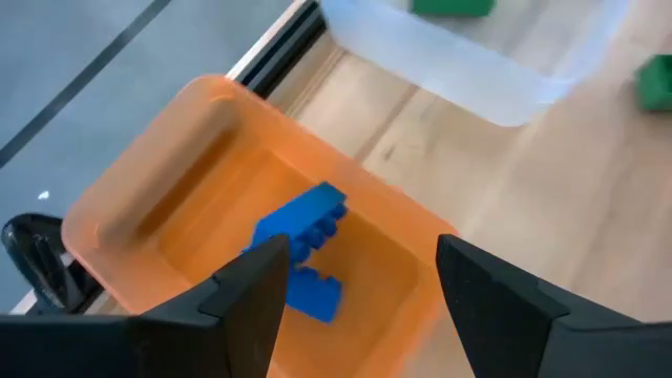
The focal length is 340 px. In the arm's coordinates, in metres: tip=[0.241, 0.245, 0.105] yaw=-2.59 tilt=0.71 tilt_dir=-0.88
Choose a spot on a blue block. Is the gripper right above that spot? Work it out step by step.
Blue block: pixel (313, 292)
Going straight down, the gripper lands at: (378, 285)
Error right in the picture ≈ -0.036 m
Error up in the picture ≈ -0.006 m
Picture right, in the arm's axes = (cos(yaw), sin(yaw)) = (cos(-2.59), sin(-2.59)) = (-0.852, -0.524)
Picture up, in the arm's axes = (-sin(yaw), cos(yaw)) = (0.524, -0.852)
Move = error right · picture right + error up · picture up = -0.036 · (-0.852, -0.524) + (-0.006) · (0.524, -0.852) = (0.028, 0.024) m
New position = tip + move = (0.241, 0.245) + (0.028, 0.024) = (0.269, 0.269) m
Distance to move = √(0.028² + 0.024²) = 0.037 m
Lined up (within 0.02 m)? 0.037 ≥ 0.02, so no
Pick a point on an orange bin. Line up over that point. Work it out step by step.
Orange bin: pixel (225, 159)
Going straight down, the gripper lands at: (378, 285)
Error right in the picture ≈ -0.109 m
Error up in the picture ≈ 0.092 m
Picture right, in the arm's axes = (cos(yaw), sin(yaw)) = (cos(-2.59), sin(-2.59)) = (-0.852, -0.524)
Picture up, in the arm's axes = (-sin(yaw), cos(yaw)) = (0.524, -0.852)
Move = error right · picture right + error up · picture up = -0.109 · (-0.852, -0.524) + 0.092 · (0.524, -0.852) = (0.141, -0.021) m
New position = tip + move = (0.241, 0.245) + (0.141, -0.021) = (0.382, 0.224) m
Distance to move = √(0.141² + (-0.021)²) = 0.143 m
Lined up to begin with (within 0.02 m)? 0.143 ≥ 0.02, so no
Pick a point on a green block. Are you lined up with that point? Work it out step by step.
Green block: pixel (654, 85)
Going straight down, the gripper lands at: (378, 285)
Error right in the picture ≈ 0.186 m
Error up in the picture ≈ 0.121 m
Picture right, in the arm's axes = (cos(yaw), sin(yaw)) = (cos(-2.59), sin(-2.59)) = (-0.852, -0.524)
Picture up, in the arm's axes = (-sin(yaw), cos(yaw)) = (0.524, -0.852)
Move = error right · picture right + error up · picture up = 0.186 · (-0.852, -0.524) + 0.121 · (0.524, -0.852) = (-0.095, -0.201) m
New position = tip + move = (0.241, 0.245) + (-0.095, -0.201) = (0.146, 0.044) m
Distance to move = √((-0.095)² + (-0.201)²) = 0.222 m
Lined up (within 0.02 m)? 0.222 ≥ 0.02, so no
